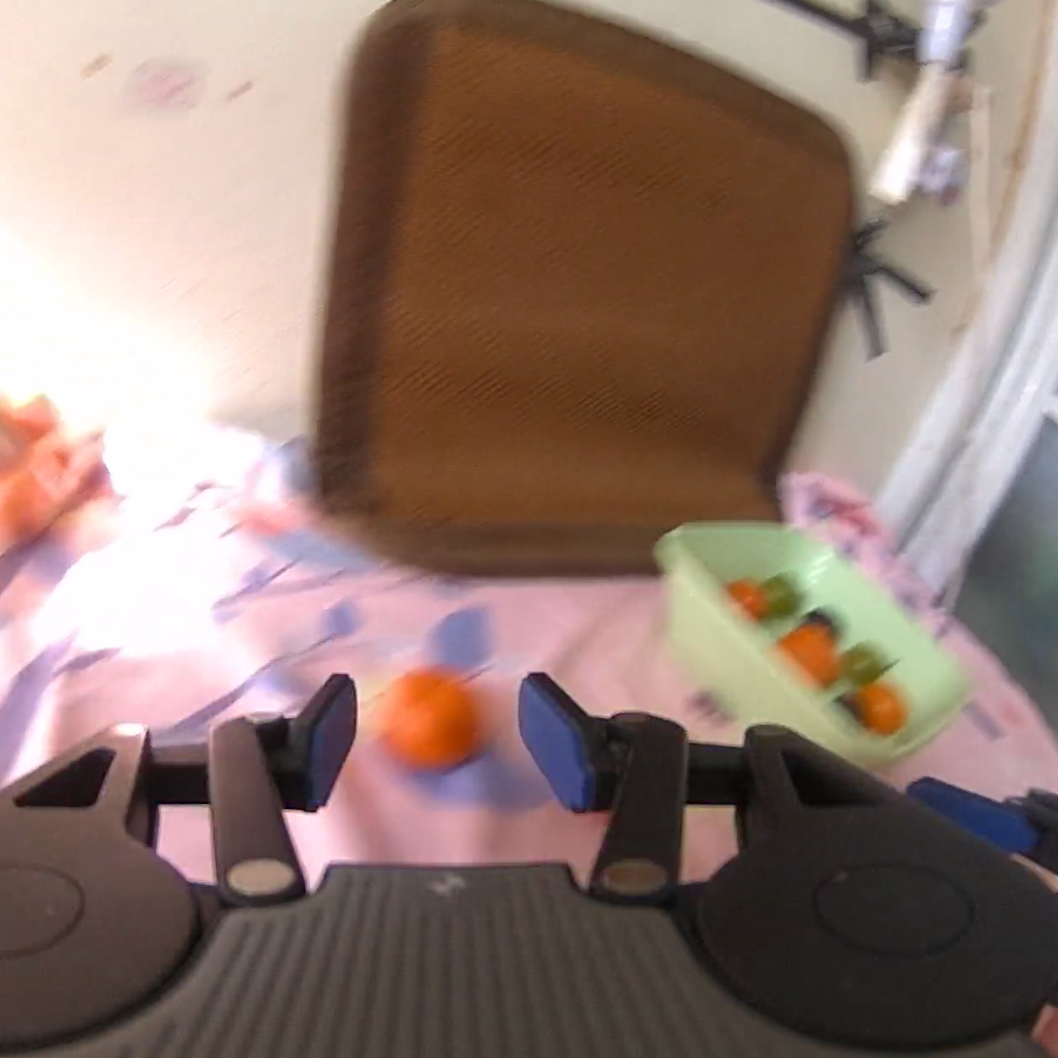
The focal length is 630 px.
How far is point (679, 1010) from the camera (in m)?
0.041
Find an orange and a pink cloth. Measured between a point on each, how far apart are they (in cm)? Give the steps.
Orange: at (430, 716), depth ≈ 20.9 cm
Pink cloth: at (111, 638), depth ≈ 22.3 cm
Difference across the image ≈ 12.9 cm
Depth difference = 22.3 - 20.9 = 1.4 cm
Straight-line distance = sqrt(difference across the image^2 + depth difference^2) = sqrt(12.9^2 + 1.4^2) = 13.0 cm
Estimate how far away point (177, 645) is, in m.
0.233
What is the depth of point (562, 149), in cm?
28.8
